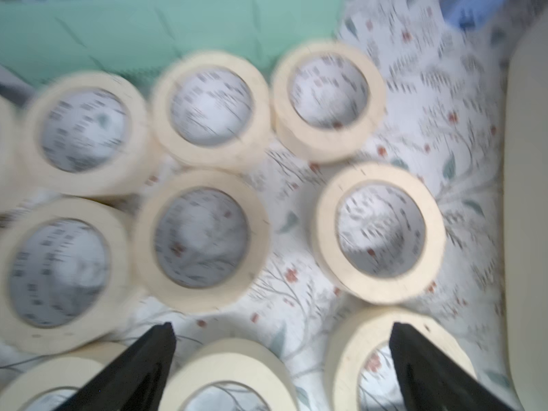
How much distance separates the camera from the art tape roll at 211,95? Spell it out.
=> ten inches
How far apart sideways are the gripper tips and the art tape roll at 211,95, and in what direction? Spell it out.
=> three inches to the left
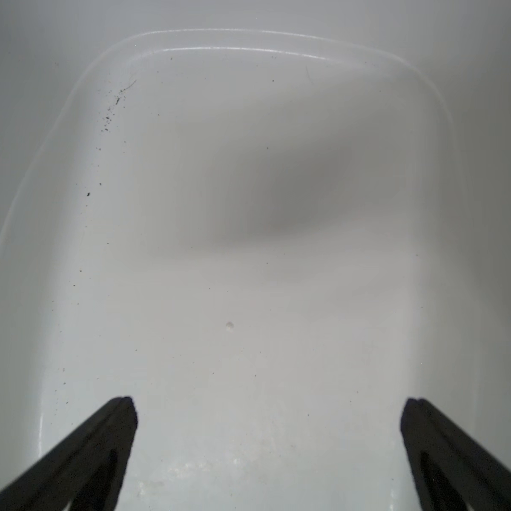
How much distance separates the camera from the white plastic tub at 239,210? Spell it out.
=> nine inches
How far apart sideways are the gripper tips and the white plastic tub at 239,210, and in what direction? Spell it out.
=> one inch to the left
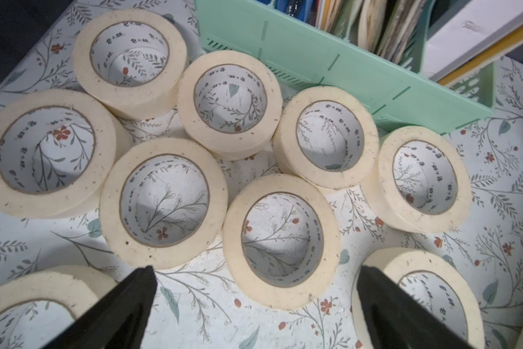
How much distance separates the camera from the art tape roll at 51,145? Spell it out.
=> nine inches
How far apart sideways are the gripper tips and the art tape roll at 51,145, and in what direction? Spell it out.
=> nine inches to the left
